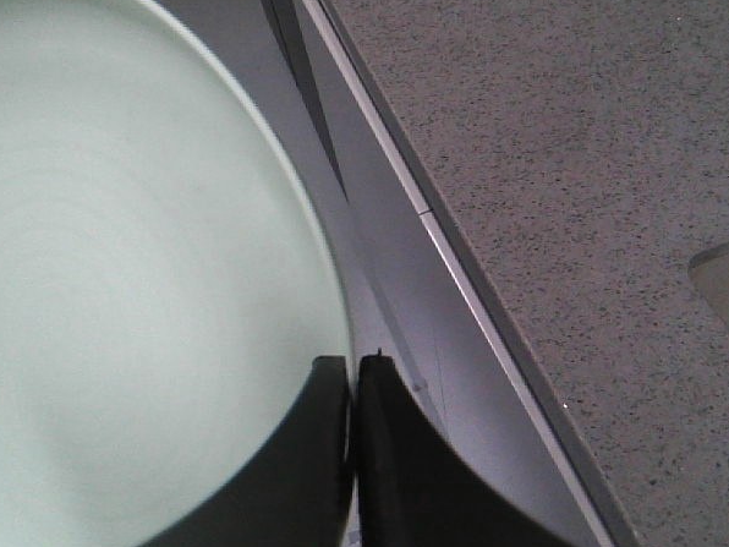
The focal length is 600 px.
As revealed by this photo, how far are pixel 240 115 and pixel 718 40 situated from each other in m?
0.47

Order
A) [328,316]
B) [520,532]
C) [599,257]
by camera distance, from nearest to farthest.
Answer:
1. [520,532]
2. [328,316]
3. [599,257]

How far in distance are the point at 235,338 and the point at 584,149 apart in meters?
0.36

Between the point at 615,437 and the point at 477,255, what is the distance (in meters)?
0.14

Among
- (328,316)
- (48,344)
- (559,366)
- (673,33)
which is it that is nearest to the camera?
(328,316)

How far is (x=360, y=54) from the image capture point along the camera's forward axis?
1.760 feet

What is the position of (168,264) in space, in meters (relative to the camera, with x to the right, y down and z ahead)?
(-0.049, -0.002, 0.151)

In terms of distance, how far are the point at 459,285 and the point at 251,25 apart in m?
1.76

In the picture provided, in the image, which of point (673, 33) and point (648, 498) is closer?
point (648, 498)

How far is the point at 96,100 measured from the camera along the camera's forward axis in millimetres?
149

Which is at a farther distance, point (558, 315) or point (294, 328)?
point (558, 315)

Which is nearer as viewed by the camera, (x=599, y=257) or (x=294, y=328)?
(x=294, y=328)

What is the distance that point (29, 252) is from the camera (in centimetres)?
16.2

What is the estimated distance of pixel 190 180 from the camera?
14.6 cm

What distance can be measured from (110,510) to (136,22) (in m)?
0.12

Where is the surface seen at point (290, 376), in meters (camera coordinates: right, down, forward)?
(-0.018, 0.024, 0.144)

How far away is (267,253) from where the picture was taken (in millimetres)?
144

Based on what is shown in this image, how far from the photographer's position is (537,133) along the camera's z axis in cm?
45.0

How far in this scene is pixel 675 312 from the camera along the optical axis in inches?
14.15

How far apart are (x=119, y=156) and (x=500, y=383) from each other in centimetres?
36.1

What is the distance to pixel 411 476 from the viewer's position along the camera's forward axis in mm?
77

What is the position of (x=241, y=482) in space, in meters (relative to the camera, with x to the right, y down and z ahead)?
(-0.015, 0.025, 0.075)

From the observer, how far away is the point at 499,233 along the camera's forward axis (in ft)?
1.34
